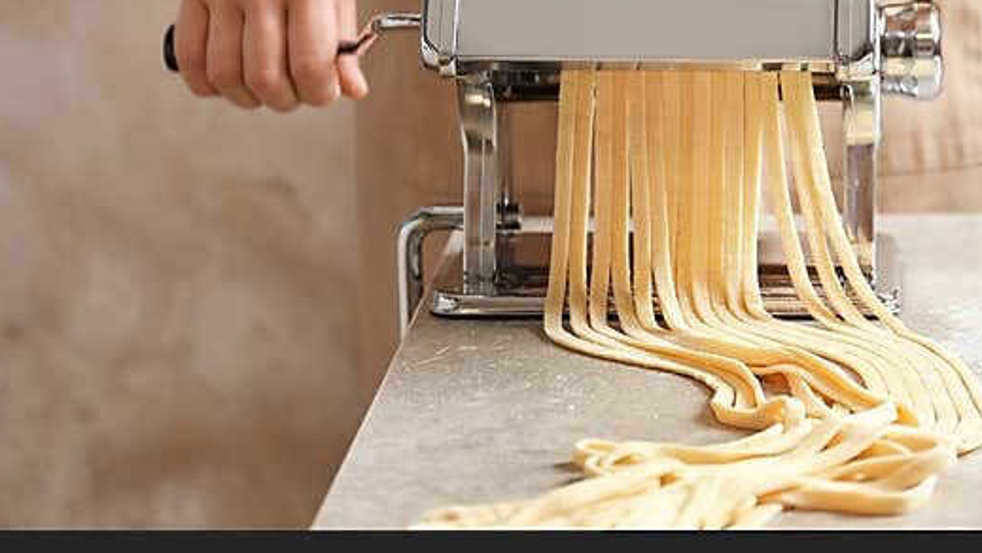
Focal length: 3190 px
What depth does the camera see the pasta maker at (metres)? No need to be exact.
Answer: 1.5
